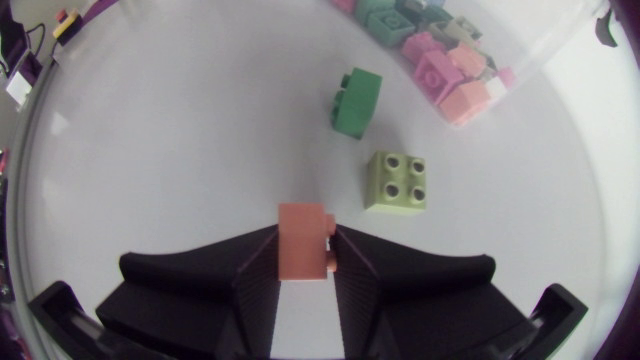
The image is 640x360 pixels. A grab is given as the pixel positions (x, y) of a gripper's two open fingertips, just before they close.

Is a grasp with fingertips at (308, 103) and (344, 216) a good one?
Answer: No

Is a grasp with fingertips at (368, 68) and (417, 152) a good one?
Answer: No

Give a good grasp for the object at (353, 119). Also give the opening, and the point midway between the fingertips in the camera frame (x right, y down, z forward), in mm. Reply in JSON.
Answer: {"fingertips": [[318, 99], [384, 122]], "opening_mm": 46, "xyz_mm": [27, -38, 146]}

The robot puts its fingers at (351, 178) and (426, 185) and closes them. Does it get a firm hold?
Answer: Yes

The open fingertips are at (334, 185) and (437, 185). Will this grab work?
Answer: Yes

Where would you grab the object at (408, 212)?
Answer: [[349, 180], [428, 192]]

